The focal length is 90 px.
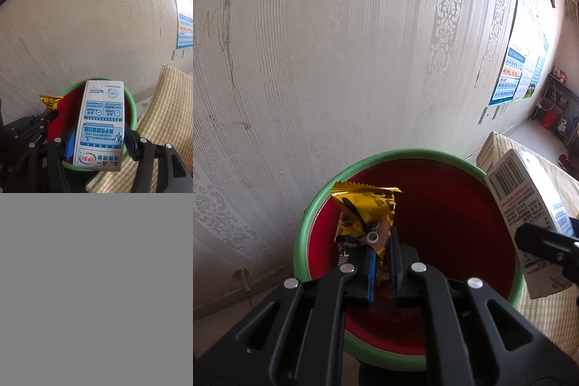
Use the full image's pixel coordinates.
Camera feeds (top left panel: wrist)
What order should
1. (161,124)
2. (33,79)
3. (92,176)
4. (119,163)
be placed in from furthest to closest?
(33,79) → (161,124) → (92,176) → (119,163)

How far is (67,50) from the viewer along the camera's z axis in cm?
29.3

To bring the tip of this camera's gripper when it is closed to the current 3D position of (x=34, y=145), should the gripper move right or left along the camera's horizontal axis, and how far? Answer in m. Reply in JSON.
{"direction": "left", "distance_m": 0.063}

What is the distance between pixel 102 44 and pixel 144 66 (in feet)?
0.928

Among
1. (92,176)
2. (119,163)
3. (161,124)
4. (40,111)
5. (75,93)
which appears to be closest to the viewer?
(119,163)

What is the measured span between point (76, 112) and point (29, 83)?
10.22 inches

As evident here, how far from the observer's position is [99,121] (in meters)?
0.095

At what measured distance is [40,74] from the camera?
1.054ft

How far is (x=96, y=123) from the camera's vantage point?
0.310 feet

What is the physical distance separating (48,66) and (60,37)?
126 mm

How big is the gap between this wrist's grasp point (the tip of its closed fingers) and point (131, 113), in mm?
72

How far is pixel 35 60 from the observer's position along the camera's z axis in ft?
0.889

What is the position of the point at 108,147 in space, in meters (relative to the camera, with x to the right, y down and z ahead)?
(0.011, 0.051, 0.080)

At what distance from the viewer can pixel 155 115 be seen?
173 mm

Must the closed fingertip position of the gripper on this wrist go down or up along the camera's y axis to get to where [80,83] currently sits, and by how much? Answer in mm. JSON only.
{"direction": "up", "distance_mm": 80}

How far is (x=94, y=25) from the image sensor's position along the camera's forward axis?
248mm

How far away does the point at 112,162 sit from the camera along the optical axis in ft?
0.232

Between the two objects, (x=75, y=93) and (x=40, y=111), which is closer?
(x=75, y=93)

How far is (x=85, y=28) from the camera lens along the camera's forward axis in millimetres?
248

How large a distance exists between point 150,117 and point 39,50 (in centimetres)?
40.0

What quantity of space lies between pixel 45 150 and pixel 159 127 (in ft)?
0.685

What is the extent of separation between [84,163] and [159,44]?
1.887 feet

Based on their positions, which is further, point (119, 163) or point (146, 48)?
point (146, 48)

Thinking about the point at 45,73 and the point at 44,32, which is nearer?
the point at 44,32

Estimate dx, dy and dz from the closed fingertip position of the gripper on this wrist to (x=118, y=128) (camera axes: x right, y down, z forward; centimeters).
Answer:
(1.6, -0.9, -3.9)

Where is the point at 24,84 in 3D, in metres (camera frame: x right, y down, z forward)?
(-0.333, -0.057, 0.321)

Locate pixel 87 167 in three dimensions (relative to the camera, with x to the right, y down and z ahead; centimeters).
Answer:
(-1.0, 7.2, 7.1)
